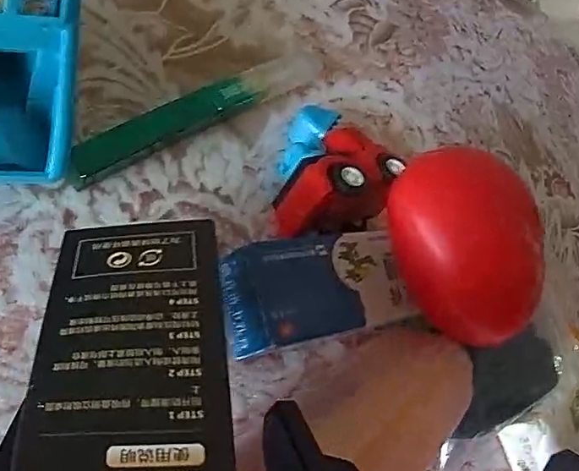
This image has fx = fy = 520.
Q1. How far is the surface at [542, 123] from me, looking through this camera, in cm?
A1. 36.5 cm

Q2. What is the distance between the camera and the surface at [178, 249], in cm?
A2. 11.3 cm

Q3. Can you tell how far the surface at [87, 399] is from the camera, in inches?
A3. 3.2 in

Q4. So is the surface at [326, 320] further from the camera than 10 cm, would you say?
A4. Yes

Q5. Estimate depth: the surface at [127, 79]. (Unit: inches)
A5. 7.0 in

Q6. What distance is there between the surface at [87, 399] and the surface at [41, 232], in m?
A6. 0.078 m

